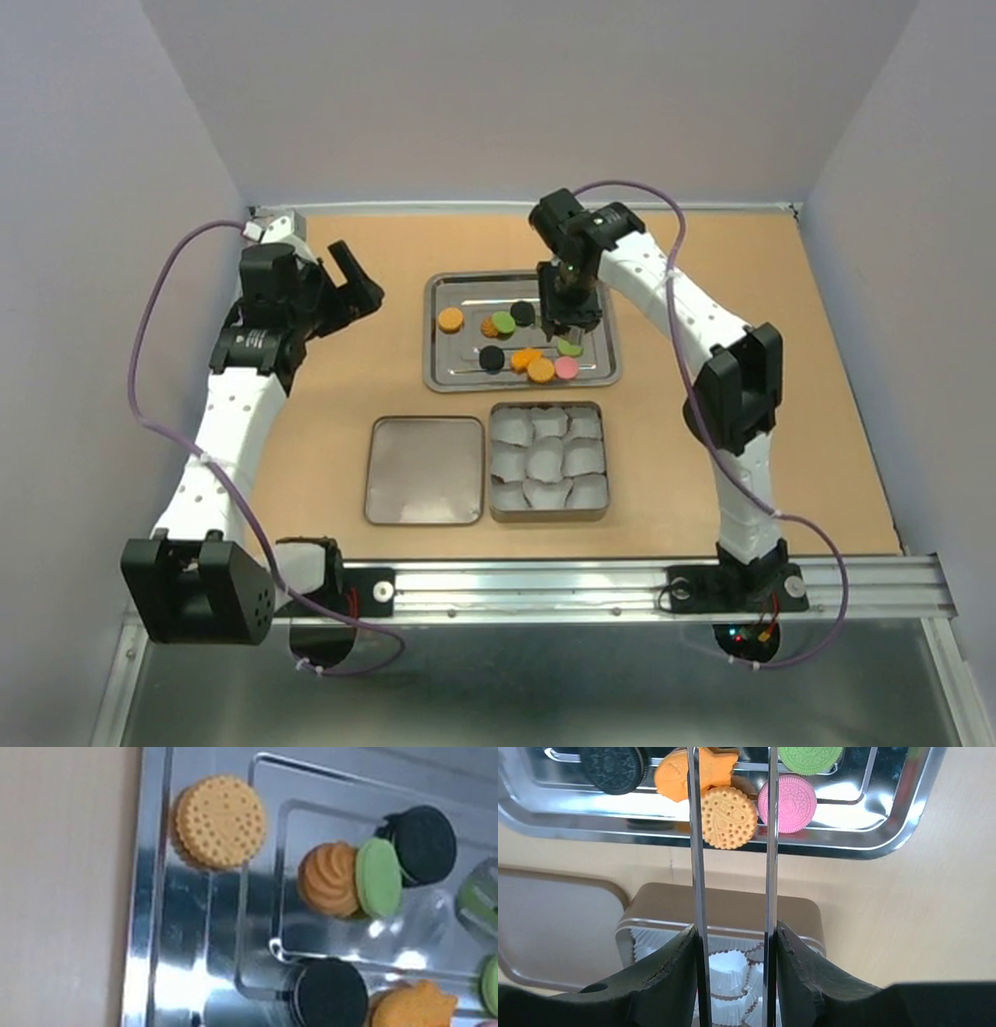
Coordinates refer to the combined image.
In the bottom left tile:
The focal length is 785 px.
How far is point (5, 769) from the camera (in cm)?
36.1
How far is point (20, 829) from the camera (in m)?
0.363
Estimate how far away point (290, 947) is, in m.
0.426
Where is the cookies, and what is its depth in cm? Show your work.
Position in the image: (216, 821)
Edge pixels: (170, 823), (267, 823)
Span in the image = 267 - 170 = 97 px
Actual span ≈ 5.1 cm
Distance from the camera = focal length × actual span / span in the image = 785 × 5.1 / 97 = 41.3 cm
